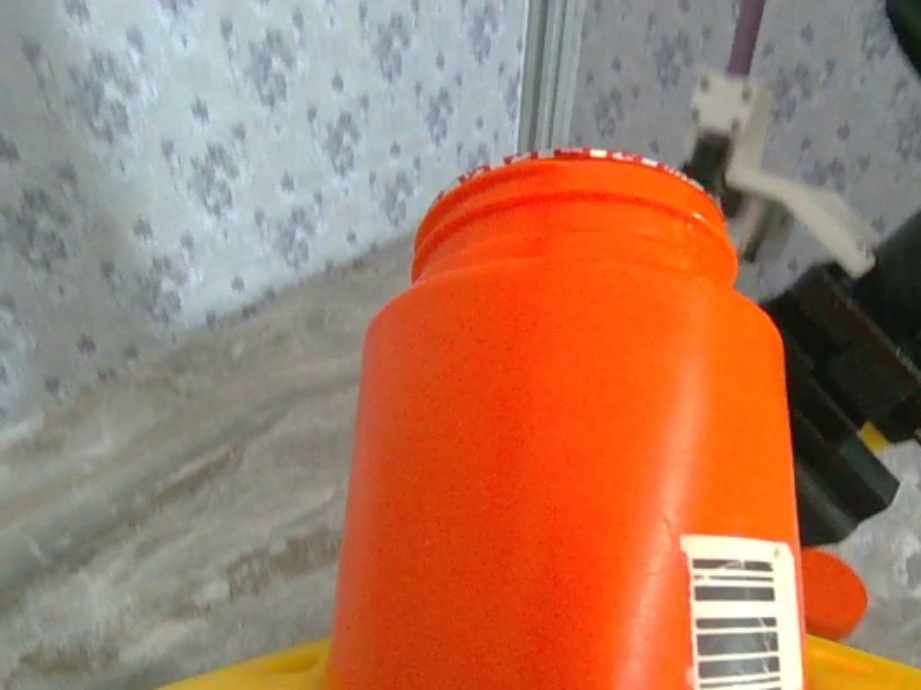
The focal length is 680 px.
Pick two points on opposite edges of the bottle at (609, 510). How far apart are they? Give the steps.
Real size ≈ 4.6 cm
Opposite edges: (353, 478), (798, 535)
Size in pixels = √((798 - 353)² + (535 - 478)²) = 449 px
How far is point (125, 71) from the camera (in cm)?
40.1
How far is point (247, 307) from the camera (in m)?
0.543
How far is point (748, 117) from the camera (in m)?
0.202
